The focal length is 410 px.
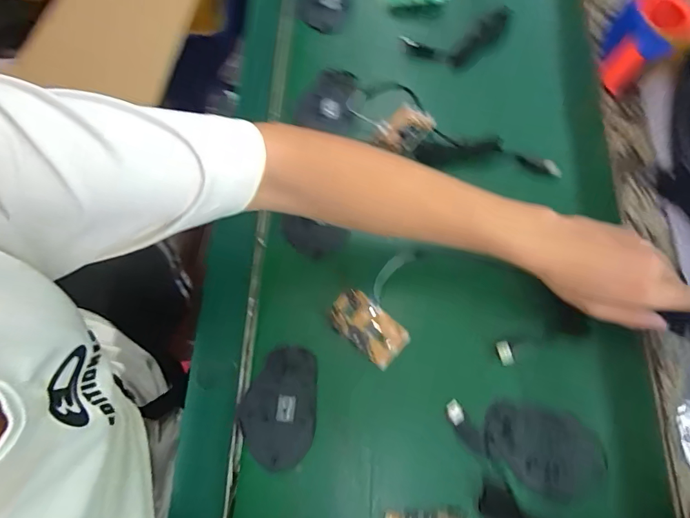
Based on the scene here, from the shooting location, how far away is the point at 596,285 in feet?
1.11

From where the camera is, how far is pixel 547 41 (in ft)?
1.91

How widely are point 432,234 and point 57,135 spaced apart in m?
0.27

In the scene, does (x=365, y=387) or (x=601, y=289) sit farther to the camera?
(x=365, y=387)

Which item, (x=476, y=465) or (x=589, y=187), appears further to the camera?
(x=589, y=187)

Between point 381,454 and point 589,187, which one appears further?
point 589,187

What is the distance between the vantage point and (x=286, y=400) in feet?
1.34

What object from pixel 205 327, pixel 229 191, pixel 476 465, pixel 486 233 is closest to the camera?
pixel 229 191

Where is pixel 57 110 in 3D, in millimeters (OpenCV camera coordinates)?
(-167, -87, 250)

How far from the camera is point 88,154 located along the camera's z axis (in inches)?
9.98

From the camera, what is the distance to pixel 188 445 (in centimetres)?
40.8

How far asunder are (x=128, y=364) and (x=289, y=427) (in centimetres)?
26.6

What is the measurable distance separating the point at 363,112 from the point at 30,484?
18.00 inches

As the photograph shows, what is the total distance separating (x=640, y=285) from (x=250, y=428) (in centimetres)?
37.1

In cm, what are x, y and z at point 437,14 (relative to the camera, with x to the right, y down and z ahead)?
(13.0, -34.2, 57.1)

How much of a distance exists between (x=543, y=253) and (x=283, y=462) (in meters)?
0.30

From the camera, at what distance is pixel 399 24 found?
586 mm

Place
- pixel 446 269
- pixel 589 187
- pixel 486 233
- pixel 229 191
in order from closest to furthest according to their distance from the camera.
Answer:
pixel 229 191, pixel 486 233, pixel 446 269, pixel 589 187

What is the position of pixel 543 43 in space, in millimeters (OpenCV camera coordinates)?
(290, -313, 584)

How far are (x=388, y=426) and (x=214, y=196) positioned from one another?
31.8cm

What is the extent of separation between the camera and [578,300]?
36.0cm

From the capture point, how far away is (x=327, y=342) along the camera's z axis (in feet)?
1.72

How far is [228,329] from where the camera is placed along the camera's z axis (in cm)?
44.0
